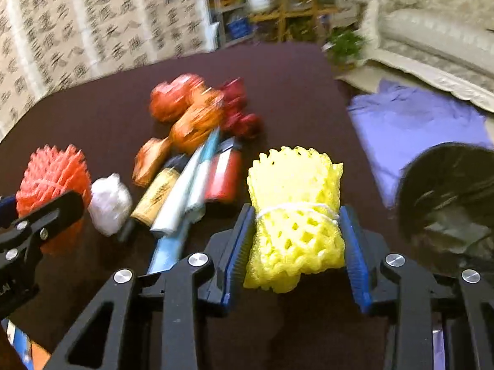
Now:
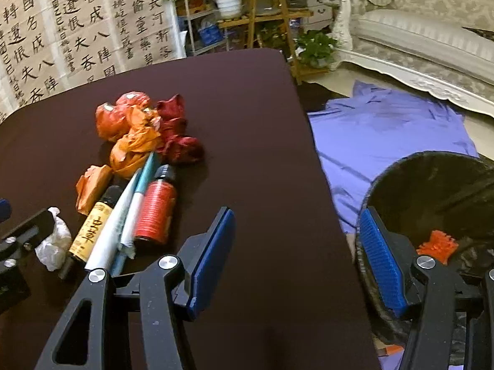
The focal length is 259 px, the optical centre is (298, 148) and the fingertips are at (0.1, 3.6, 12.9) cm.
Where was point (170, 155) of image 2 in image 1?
[236, 129]
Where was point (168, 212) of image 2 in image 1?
[238, 177]
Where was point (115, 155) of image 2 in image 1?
[180, 129]
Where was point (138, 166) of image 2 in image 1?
[203, 139]
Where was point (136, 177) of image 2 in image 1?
[202, 148]
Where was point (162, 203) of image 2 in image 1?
[232, 169]
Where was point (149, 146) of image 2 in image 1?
[212, 122]
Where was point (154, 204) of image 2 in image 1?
[223, 171]
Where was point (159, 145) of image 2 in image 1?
[221, 121]
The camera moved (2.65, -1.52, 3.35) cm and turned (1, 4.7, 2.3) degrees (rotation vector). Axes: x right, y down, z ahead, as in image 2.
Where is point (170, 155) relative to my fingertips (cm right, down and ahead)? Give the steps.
In image 1: (236, 129)
Lens distortion: too large to triangulate
Depth by eye ≈ 18.7 cm
Right of the camera ≈ -10.2 cm
Down from the camera ≈ 0.5 cm
Offset = (right, down, depth) - fingertips = (-10.2, 0.5, 18.7) - (0.1, 3.6, 12.9) = (-10.3, -3.1, 5.8) cm
Between the fingers? no
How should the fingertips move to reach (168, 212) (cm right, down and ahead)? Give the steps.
In image 1: (238, 177)
Lens distortion: too large to triangulate
Depth by eye ≈ 15.8 cm
Right of the camera ≈ -8.9 cm
Down from the camera ≈ 4.4 cm
Offset = (right, down, depth) - fingertips = (-8.9, 4.4, 15.8) - (0.1, 3.6, 12.9) = (-9.0, 0.8, 2.9) cm
Between the fingers? no
